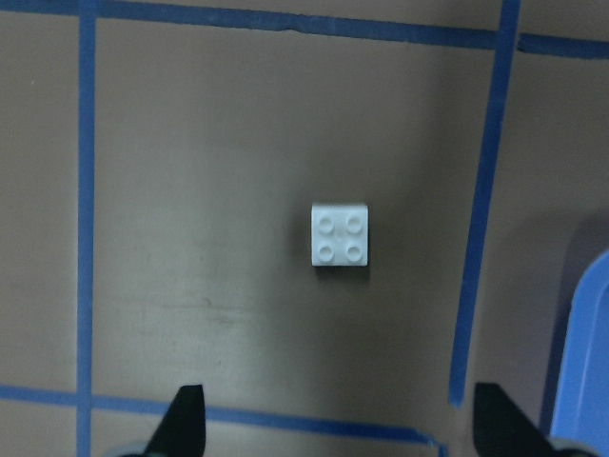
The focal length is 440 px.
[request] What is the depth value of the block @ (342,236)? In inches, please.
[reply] 10.1 in
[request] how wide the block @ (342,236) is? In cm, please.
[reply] 3.3 cm
